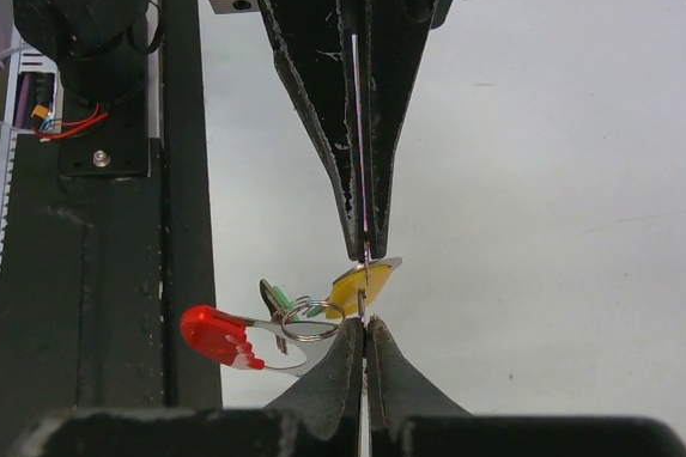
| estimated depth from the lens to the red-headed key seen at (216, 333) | 0.197 m |
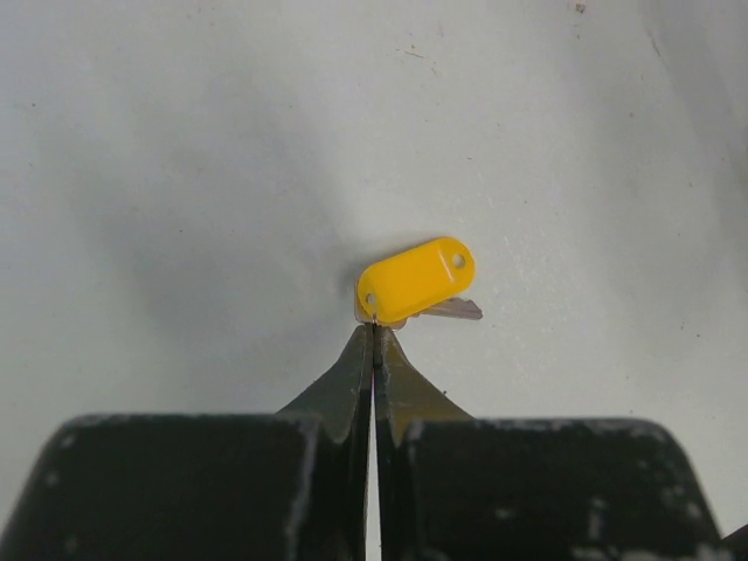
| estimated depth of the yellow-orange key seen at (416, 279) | 0.165 m |
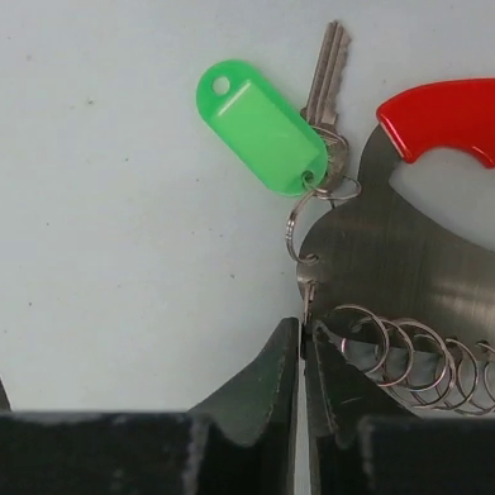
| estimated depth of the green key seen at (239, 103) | 0.144 m |
